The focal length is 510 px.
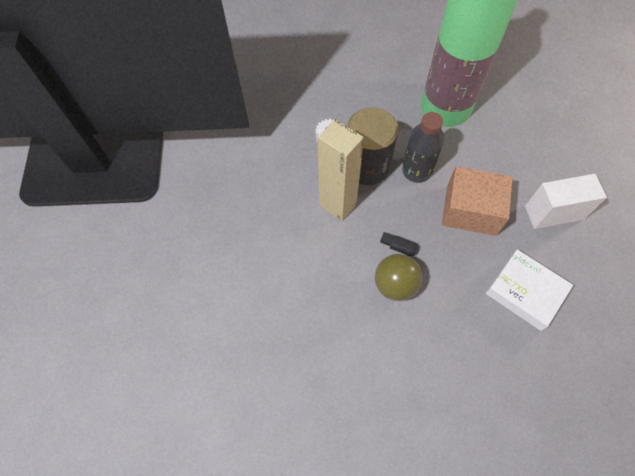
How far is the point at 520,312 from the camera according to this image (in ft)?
2.371

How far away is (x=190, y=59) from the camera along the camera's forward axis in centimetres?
65.0

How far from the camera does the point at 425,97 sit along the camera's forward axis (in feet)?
2.795

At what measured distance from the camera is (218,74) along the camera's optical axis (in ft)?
2.216

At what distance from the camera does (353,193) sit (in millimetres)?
759

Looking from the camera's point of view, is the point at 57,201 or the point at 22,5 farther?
the point at 57,201

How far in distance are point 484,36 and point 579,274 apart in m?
0.370

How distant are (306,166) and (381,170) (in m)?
0.129

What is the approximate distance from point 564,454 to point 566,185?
0.366 metres

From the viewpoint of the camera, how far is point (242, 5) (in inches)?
39.07

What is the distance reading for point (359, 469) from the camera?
657 millimetres

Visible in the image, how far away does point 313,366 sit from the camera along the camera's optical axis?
0.710m

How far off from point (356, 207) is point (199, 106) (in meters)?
0.280

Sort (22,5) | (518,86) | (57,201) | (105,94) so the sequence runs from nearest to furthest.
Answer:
(22,5)
(105,94)
(57,201)
(518,86)

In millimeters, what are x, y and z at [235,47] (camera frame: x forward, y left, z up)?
(950, 152, 353)

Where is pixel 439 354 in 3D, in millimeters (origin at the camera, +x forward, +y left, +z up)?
(715, -170, -162)

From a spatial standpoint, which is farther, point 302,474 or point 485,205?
point 485,205
